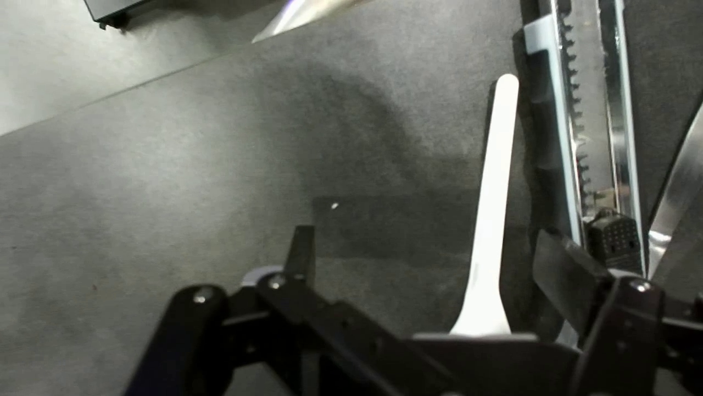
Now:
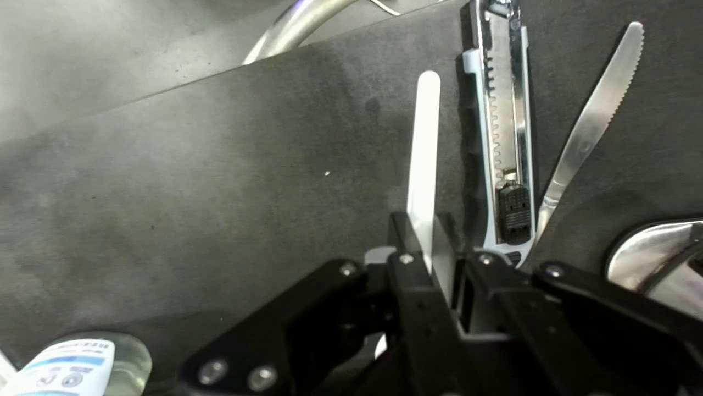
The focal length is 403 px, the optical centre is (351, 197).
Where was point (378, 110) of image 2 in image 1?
[404, 114]
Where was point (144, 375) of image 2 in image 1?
out of view
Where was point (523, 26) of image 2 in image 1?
out of view
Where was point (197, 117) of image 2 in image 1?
[154, 132]
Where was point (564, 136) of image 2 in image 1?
[674, 143]
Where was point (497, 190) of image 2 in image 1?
[586, 223]
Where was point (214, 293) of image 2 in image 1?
hidden
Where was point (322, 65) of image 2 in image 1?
[324, 54]
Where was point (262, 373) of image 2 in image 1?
on the gripper
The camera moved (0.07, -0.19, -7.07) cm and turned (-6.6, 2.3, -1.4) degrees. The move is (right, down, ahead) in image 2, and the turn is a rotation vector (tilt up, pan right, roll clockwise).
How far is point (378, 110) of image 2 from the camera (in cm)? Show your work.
In image 1: (404, 114)
Lens distortion: small
With the camera's turn undone = (404, 114) rotated by (6.6, -2.3, 1.4) degrees = (392, 66)
Shift in y = 66 - 110 = -44 px
Pixels from centre = 66 - 197 = -131 px
Depth = (focal length * move down - pixels from centre * move ahead) / shift = (403 * (-0.19) - (-131) * (-7.07)) / (-44) = (-76.57 - 926.17) / (-44) = -1002.74 / (-44) = 22.8 cm
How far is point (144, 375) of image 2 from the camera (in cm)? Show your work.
In image 1: out of view, so can't triangulate
Depth by eye ~ 26.8 cm
